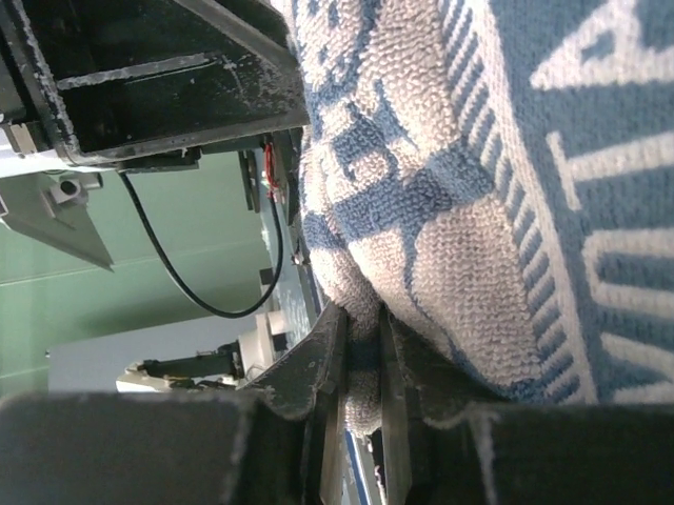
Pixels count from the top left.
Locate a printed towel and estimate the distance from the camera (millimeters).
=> (574,210), 65 mm
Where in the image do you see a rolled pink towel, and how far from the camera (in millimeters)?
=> I can't tell, because I don't see any rolled pink towel.
